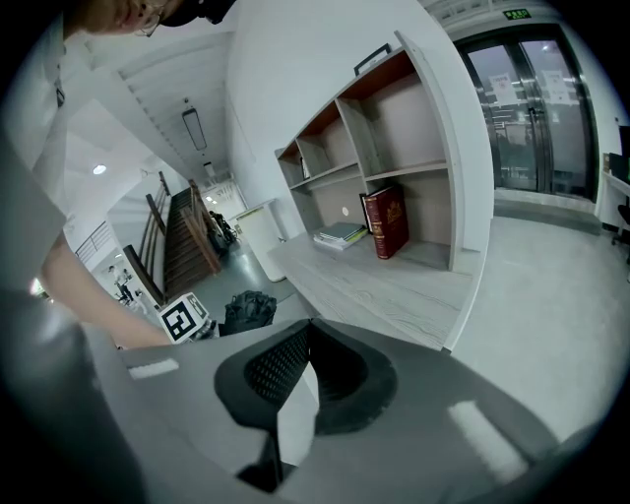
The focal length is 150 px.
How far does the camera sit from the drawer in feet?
drawer not found
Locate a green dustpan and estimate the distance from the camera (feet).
no green dustpan visible
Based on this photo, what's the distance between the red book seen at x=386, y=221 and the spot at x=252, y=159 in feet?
6.8
